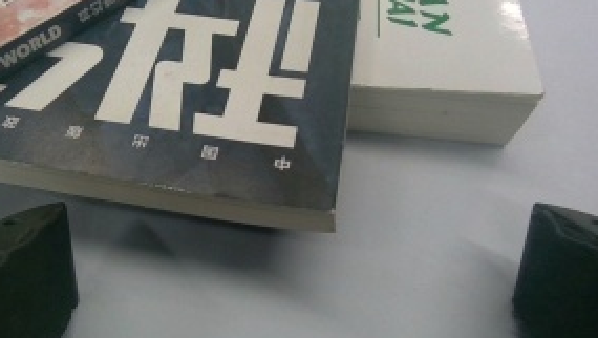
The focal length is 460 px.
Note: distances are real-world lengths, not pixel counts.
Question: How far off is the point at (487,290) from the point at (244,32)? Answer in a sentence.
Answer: The 3D distance between the point at (244,32) and the point at (487,290) comes to 8 cm.

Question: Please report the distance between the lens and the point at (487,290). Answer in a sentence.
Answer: Measured from the camera, the point at (487,290) is 10 cm away.

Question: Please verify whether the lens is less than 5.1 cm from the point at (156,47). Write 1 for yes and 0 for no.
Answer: 0

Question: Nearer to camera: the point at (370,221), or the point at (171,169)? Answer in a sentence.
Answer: For the point at (370,221) versus the point at (171,169), closer to the camera is the point at (171,169).

